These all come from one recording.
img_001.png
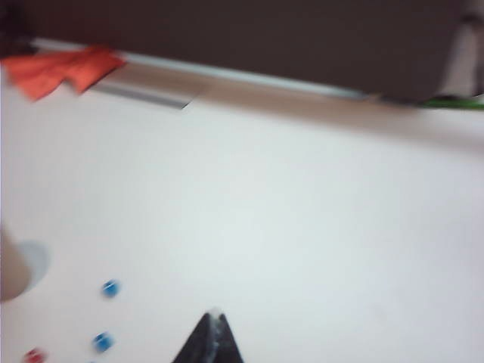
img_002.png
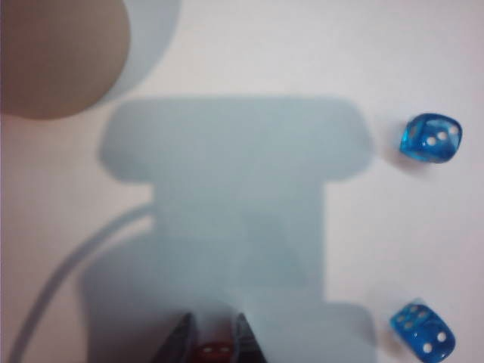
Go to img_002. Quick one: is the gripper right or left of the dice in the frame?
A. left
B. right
A.
